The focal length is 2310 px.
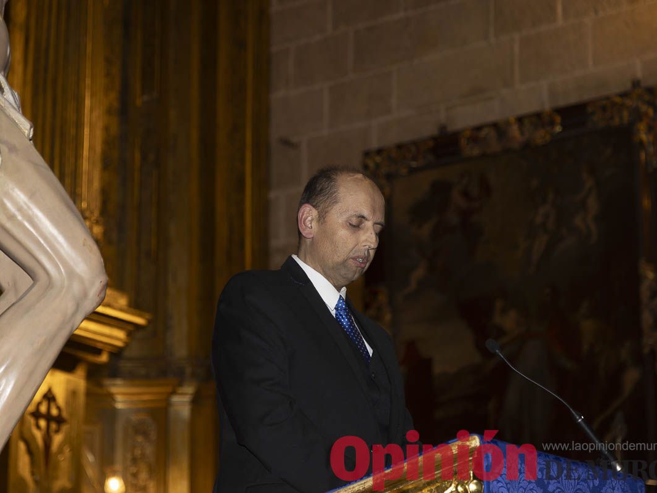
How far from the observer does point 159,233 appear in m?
16.4

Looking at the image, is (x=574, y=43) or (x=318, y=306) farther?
(x=574, y=43)

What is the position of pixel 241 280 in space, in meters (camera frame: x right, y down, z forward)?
(-0.25, 0.10, 6.72)

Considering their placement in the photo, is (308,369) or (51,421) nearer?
(308,369)

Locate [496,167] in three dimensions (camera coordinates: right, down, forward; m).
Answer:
(1.18, -0.55, 16.12)

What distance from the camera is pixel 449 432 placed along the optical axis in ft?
51.0

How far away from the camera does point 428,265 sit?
1645cm

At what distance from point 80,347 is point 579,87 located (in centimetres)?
552

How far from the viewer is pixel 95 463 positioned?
1495 centimetres

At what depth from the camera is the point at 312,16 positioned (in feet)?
61.1

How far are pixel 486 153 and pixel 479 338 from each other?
1.44 metres

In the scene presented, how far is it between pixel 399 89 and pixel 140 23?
2091mm

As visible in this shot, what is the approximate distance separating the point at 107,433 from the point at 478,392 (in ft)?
8.18

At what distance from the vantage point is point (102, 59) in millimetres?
15291

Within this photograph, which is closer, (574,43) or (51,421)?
(51,421)

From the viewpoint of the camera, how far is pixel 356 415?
249 inches

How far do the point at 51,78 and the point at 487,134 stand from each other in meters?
3.61

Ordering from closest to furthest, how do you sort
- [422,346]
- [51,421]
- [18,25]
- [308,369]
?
1. [308,369]
2. [51,421]
3. [18,25]
4. [422,346]

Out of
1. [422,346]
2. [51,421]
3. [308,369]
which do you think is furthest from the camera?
[422,346]

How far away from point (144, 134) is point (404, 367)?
8.16 feet

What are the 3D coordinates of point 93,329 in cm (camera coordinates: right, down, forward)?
(-115, 41, 1128)

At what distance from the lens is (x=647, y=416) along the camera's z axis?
13951mm

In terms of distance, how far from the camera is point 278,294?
663cm
